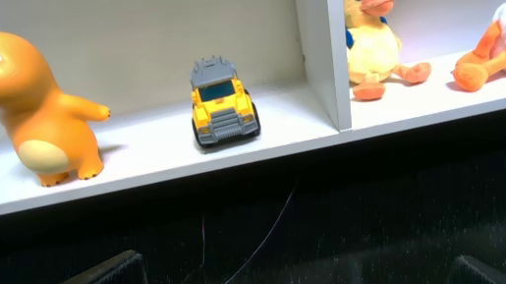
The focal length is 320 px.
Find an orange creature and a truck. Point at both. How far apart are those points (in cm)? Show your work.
Orange creature: at (44, 116), depth ≈ 27.2 cm
Truck: at (226, 119), depth ≈ 28.6 cm
Difference across the image ≈ 15.5 cm
Depth difference = 28.6 − 27.2 = 1.4 cm
Straight-line distance = √(difference across the image² + depth difference²) = √(15.5² + 1.4²) = 15.6 cm
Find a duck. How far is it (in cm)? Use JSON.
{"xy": [374, 44], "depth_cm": 33.7}
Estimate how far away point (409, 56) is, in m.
0.409
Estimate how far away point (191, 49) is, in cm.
42.7
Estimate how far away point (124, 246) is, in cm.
37.2
